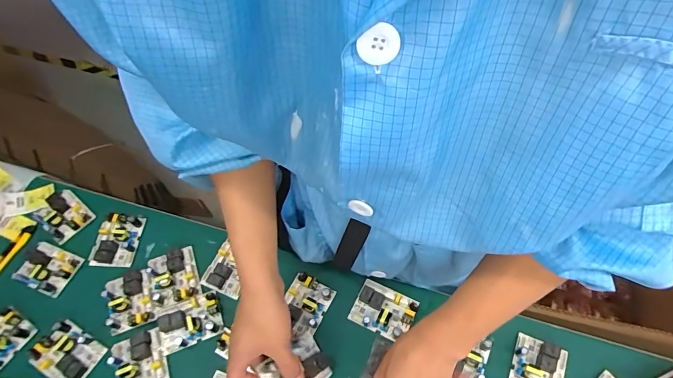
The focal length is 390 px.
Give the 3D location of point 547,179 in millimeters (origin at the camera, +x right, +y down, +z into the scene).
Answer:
(122, -5, 219)

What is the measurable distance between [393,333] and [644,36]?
429mm

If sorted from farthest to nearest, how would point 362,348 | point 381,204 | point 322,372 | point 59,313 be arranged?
point 59,313, point 362,348, point 322,372, point 381,204

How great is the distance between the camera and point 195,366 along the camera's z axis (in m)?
0.508

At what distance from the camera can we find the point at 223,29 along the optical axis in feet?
0.672

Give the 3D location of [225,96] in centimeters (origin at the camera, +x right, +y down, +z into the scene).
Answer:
(-6.9, -5.7, 24.8)

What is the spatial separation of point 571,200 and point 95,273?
2.078 ft

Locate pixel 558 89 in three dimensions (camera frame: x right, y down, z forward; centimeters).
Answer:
(11.5, -5.1, 19.8)

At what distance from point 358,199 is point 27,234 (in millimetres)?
616

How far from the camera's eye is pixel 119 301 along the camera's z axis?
53.7 cm

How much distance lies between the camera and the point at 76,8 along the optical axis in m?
0.284

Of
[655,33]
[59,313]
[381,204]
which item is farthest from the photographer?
[59,313]

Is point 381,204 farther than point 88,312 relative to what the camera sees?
No

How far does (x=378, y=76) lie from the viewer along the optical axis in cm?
19.3

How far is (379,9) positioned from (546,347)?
1.615 feet

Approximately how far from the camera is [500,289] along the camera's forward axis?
1.102 ft

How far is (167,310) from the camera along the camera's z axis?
53.8 centimetres

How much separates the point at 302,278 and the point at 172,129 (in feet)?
0.941

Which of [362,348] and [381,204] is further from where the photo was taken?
[362,348]

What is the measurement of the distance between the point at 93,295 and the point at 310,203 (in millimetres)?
377

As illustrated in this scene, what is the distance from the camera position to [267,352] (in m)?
0.399

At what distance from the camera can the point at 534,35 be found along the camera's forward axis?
0.613 ft

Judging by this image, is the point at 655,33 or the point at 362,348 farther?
the point at 362,348
